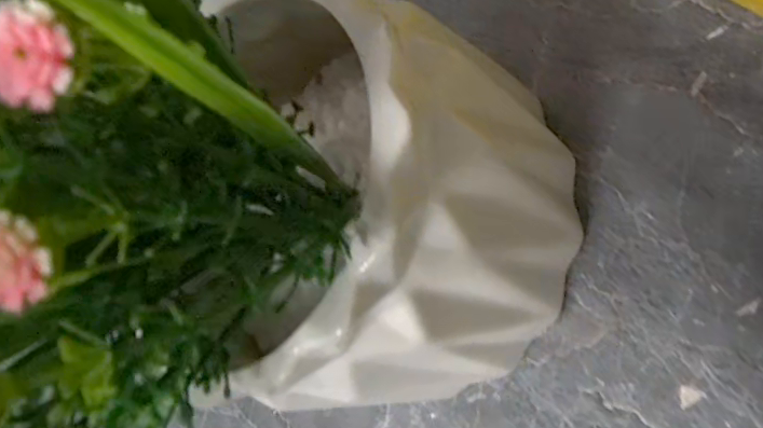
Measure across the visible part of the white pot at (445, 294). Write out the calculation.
Real size ≈ 8.2 cm
Edge pixels: (389, 403), (394, 2)
Apparent size = √((394 - 389)² + (403 - 2)²) = 401 px
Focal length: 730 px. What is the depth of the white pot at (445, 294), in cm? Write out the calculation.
Depth = focal length × real size / apparent size = 730 × 8.2 / 401 = 14.9 cm
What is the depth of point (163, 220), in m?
0.099
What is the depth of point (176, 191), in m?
0.103
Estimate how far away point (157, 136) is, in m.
0.099
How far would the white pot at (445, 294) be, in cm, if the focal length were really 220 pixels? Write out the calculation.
Depth = focal length × real size / apparent size = 220 × 8.2 / 401 = 4.5 cm
